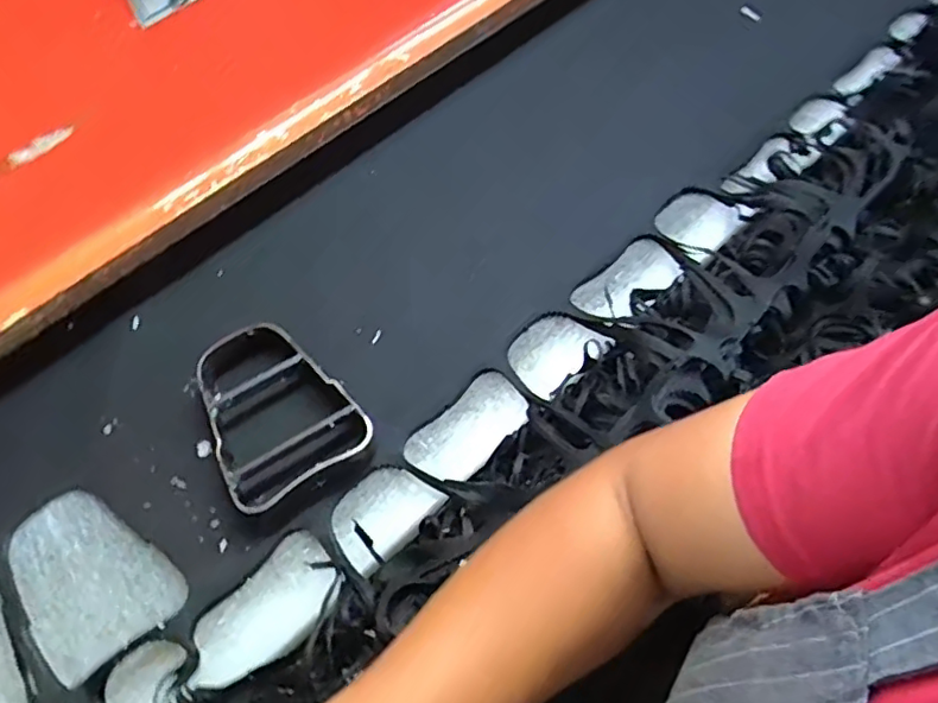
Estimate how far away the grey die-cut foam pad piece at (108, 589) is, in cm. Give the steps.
Edges: (36, 510), (131, 642)
Actual span ≈ 11.3 cm
Span in pixels = √((131 − 36)² + (642 − 510)²) = 163 px
Focal length ≈ 670 px
Distance = focal length × actual span ÷ span in pixels = 670 × 11.3 ÷ 163 = 46.4 cm
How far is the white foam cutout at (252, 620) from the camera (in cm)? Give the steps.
Edges: (188, 687), (328, 554)
Actual span ≈ 13.0 cm
Span in pixels = √((328 − 188)² + (687 − 554)²) = 193 px
Distance = focal length × actual span ÷ span in pixels = 670 × 13.0 ÷ 193 = 45.1 cm
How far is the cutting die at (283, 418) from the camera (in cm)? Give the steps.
Edges: (224, 337), (311, 478)
Actual span ≈ 12.4 cm
Span in pixels = √((311 − 224)² + (478 − 337)²) = 166 px
Distance = focal length × actual span ÷ span in pixels = 670 × 12.4 ÷ 166 = 50.0 cm
